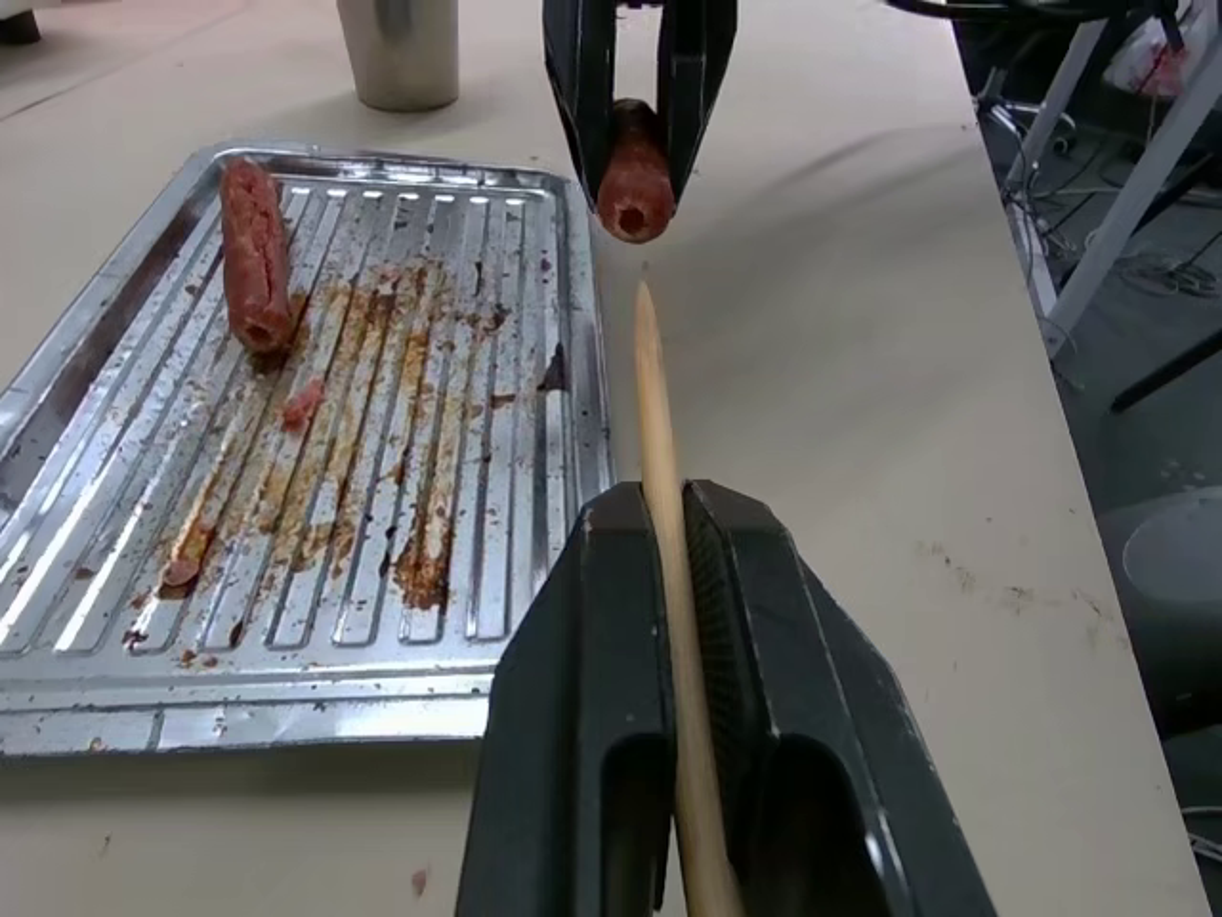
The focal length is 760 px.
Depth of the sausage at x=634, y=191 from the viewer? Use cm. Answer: 16.2
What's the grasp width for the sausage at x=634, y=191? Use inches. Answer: 0.5
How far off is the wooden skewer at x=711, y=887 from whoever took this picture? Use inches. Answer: 2.5
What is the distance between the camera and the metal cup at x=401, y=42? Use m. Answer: 0.338
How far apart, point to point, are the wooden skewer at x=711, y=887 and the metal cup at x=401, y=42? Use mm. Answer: 371
